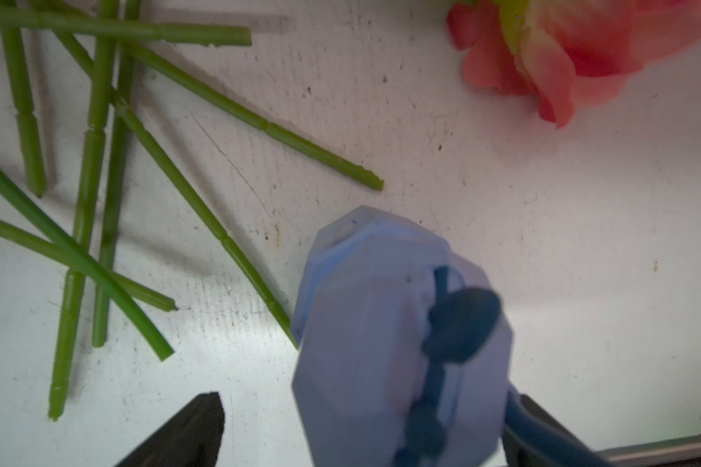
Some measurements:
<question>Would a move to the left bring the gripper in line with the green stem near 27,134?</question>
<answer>yes</answer>
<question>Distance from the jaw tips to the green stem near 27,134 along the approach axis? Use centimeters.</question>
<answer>Along where the gripper points, the separation between its tips and the green stem near 27,134 is 6.4cm.</answer>
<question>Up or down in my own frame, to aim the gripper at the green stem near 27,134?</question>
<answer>In the gripper's frame, pointing straight at the green stem near 27,134 requires the gripper to move up.</answer>
